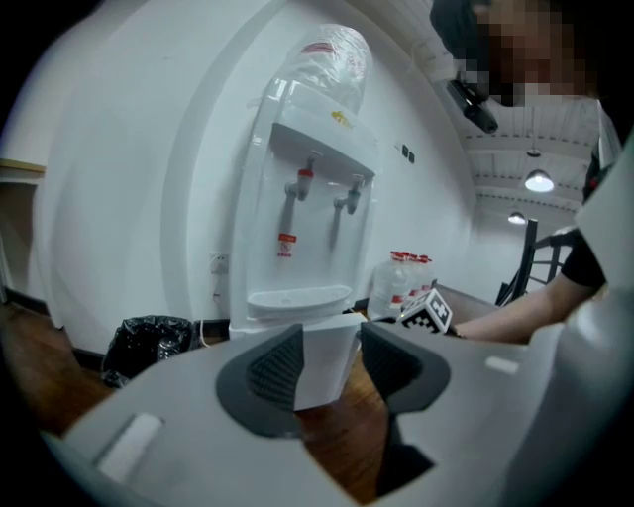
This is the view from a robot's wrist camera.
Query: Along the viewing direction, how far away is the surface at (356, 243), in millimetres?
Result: The surface at (356, 243) lies at roughly 346 millimeters from the camera.
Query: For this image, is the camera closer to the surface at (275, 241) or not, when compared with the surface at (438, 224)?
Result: Yes.
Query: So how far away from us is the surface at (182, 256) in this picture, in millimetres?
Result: Along the camera's viewing axis, the surface at (182, 256) is 434 millimeters out.
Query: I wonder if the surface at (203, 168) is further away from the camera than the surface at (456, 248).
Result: No.
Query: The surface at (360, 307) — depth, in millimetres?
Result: The camera is separated from the surface at (360, 307) by 1037 millimeters.
